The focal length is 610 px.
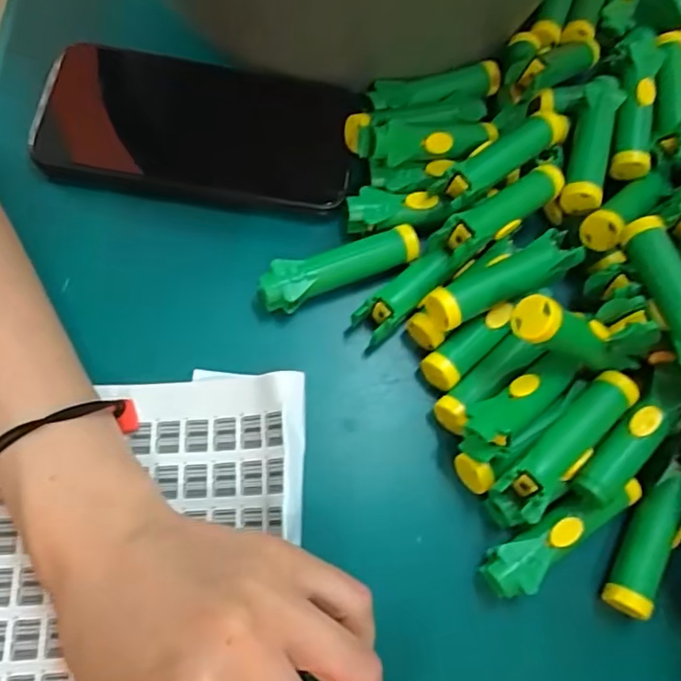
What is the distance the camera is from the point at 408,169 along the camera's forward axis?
0.321 meters

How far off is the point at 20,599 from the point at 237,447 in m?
0.106

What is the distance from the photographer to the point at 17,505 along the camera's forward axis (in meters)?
0.229

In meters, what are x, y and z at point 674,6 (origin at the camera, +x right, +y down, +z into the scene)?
(0.196, -0.196, 0.361)

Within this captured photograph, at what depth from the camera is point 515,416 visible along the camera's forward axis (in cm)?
26.9

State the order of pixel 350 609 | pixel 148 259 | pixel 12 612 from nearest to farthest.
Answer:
pixel 350 609 < pixel 12 612 < pixel 148 259

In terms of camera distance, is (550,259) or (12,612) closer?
(12,612)

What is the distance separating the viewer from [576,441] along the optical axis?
0.875 ft

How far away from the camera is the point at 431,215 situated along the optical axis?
0.318 metres

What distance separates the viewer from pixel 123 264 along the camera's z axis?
1.156 feet

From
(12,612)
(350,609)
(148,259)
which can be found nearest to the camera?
(350,609)

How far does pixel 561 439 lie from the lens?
0.266 metres

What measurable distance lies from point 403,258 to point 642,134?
0.484 feet

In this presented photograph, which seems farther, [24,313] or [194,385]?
[194,385]

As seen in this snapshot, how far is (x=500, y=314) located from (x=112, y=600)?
0.670 feet

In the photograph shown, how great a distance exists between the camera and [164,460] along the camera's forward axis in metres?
0.276

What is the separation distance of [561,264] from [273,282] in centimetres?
13.9

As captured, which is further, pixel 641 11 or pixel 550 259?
pixel 641 11

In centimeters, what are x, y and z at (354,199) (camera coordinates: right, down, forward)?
(0.7, -7.2, 31.5)

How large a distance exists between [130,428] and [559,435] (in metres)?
0.191

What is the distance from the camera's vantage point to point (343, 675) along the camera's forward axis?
19.8cm

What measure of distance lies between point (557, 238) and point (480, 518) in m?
0.139

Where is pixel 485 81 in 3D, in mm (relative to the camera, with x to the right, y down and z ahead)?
(83, -148, 351)
